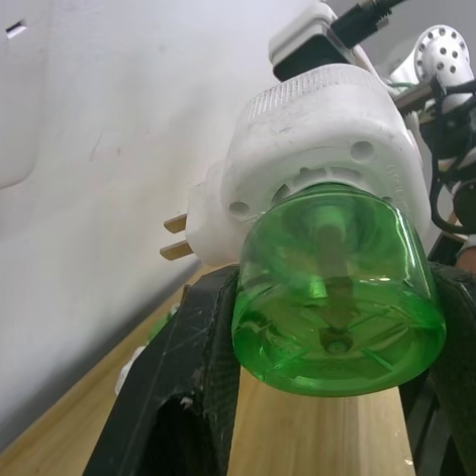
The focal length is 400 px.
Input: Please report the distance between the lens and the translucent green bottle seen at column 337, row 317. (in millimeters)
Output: 73 mm
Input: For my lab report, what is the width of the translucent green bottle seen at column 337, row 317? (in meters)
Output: 0.038 m
